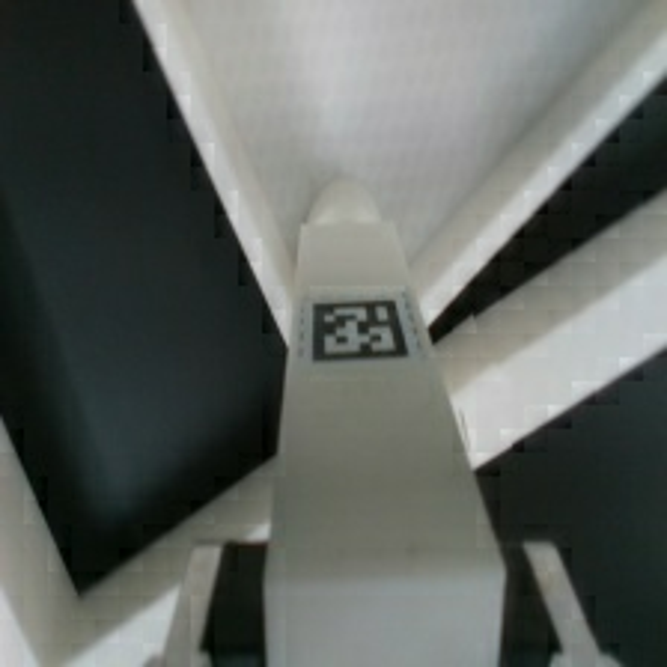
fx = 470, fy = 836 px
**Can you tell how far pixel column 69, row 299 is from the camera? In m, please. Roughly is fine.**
about 0.20 metres

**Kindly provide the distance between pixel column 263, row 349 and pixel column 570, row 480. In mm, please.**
about 147 millimetres

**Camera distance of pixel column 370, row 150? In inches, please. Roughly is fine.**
about 7 inches

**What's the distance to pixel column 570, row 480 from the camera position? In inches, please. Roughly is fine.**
about 9 inches

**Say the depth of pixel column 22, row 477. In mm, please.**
about 217 millimetres

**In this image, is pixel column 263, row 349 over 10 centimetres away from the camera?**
yes

